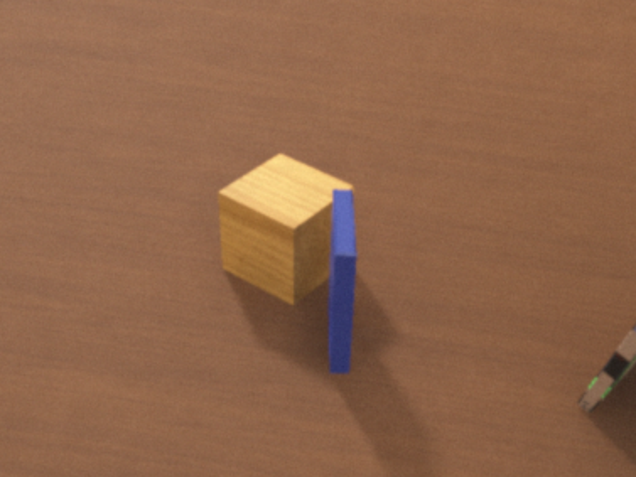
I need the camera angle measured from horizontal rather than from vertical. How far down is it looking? 36°
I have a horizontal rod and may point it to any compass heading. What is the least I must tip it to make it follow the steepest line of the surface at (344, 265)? 90°
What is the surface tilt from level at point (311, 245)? 90°
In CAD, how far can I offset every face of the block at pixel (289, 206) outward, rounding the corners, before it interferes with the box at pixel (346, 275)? 0.010 meters
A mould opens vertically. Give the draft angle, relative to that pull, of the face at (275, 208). 89°
